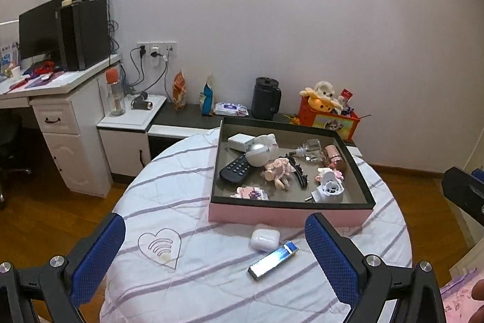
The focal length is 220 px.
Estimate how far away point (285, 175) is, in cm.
37.7
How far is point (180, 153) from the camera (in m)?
0.452
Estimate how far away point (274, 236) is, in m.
0.289
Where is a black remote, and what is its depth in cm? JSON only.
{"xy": [236, 168], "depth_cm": 39.3}
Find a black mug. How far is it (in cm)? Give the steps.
Pixel: (265, 98)
Edges: (252, 96), (280, 101)
Apparent size = √((280 − 252)² + (101 − 96)²) = 28 px
Physical size ≈ 15.4 cm
Distance = focal length × physical size / apparent size = 220 × 15.4 / 28 = 121.0 cm
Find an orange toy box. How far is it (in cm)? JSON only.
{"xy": [328, 122], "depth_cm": 106.0}
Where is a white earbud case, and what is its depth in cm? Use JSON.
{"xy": [265, 238], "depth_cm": 28.6}
